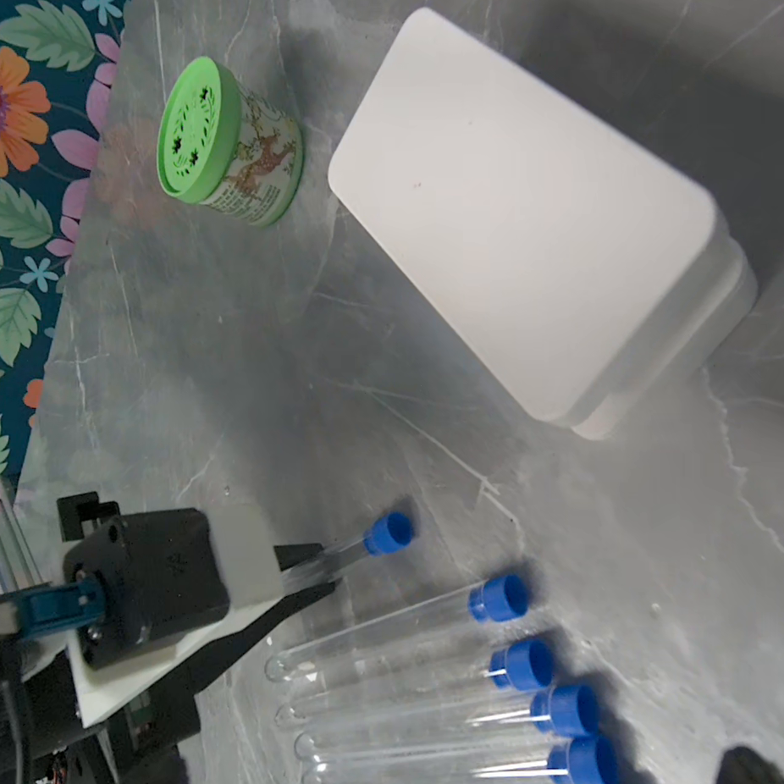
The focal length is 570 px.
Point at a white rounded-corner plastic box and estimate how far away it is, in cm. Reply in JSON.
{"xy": [558, 242], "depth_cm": 15.5}
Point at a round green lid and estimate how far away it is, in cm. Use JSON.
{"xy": [197, 143], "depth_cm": 29.7}
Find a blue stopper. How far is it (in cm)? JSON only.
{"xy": [496, 602], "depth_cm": 20.8}
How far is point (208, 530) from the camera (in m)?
0.171
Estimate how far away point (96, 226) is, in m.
0.517
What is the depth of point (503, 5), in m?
0.242
